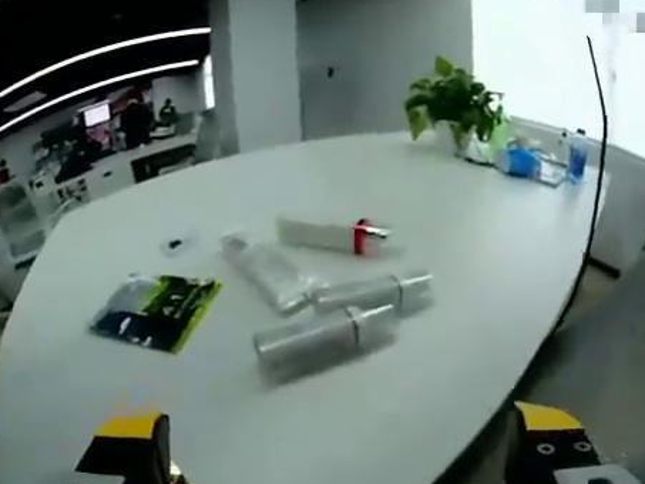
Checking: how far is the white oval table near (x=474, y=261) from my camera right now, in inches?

It's about 14.3 in away.

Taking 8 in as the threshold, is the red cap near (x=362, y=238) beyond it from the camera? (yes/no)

yes

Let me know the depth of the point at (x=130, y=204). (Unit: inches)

Approximately 28.4 in.

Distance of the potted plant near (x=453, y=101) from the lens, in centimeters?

Maybe 91.4 cm.

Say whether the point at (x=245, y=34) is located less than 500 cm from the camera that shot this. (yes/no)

yes

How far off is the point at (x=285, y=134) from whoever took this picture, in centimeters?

It's about 308.5 cm away.

